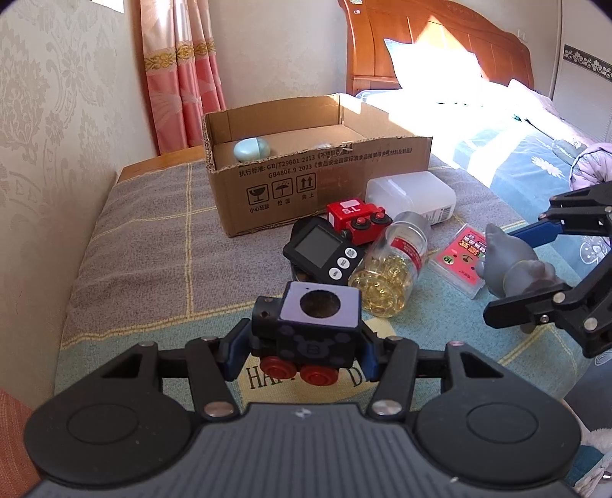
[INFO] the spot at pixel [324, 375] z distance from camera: 12 cm
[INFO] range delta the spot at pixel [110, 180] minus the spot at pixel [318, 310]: 29 cm
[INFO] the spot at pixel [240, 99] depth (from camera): 127 cm
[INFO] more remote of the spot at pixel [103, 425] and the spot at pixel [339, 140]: the spot at pixel [339, 140]
